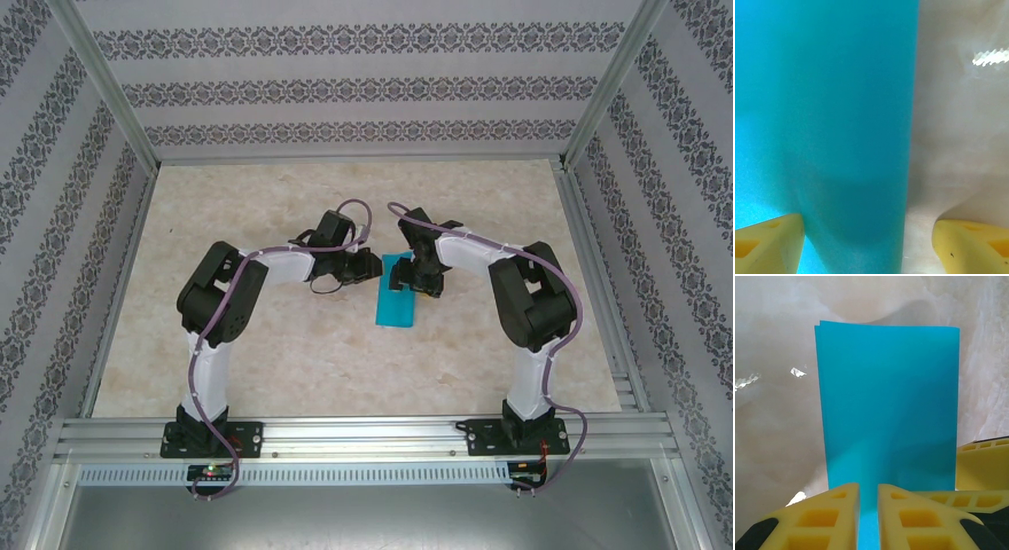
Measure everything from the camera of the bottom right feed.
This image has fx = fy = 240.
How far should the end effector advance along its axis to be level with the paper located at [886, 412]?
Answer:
approximately 1.4 inches
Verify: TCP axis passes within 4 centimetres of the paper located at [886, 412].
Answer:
yes
